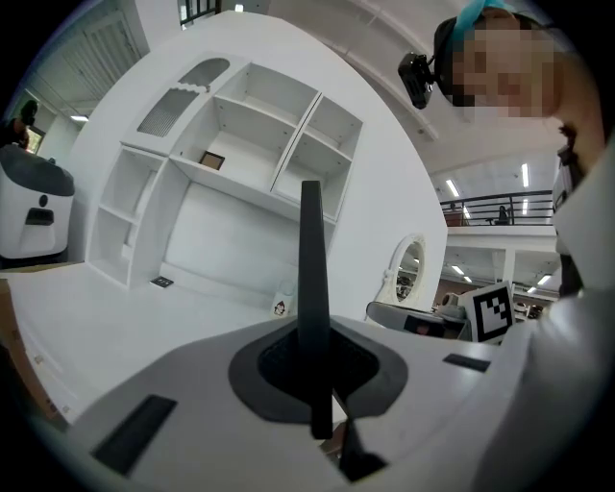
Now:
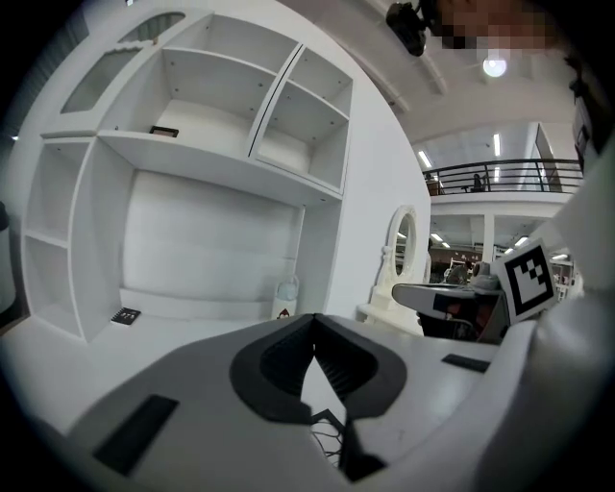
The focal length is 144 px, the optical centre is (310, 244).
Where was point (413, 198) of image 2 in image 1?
[426, 227]
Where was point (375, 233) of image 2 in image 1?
[377, 256]
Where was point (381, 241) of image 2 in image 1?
[385, 265]
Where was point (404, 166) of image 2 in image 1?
[418, 198]
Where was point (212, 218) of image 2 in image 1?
[242, 225]
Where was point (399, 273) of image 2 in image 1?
[402, 298]
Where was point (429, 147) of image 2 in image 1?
[457, 176]
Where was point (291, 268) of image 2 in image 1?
[295, 274]
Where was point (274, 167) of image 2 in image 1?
[285, 199]
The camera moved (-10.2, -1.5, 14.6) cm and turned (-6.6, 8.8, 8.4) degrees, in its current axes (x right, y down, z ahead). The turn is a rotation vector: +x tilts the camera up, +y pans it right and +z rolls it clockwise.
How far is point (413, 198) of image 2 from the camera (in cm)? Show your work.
Same point in image 1: (426, 227)
Lens distortion: too large to triangulate
Estimated depth ≈ 129.1 cm
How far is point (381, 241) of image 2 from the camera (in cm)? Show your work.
Same point in image 1: (385, 265)
Lens distortion: small
Without the rotation = (385, 265) rotated by (6.6, -8.8, -8.4) degrees = (359, 239)
Shift in x = 359 − 381 = -22 px
Pixels from centre = 359 − 310 = 49 px
Depth = (focal length × move right − pixels from centre × move ahead) / shift = (144 × (-10.2) − 49 × 14.6) / (-22) = (-1468.8 − 715.4) / (-22) = -2184.2 / (-22) = 99.3 cm
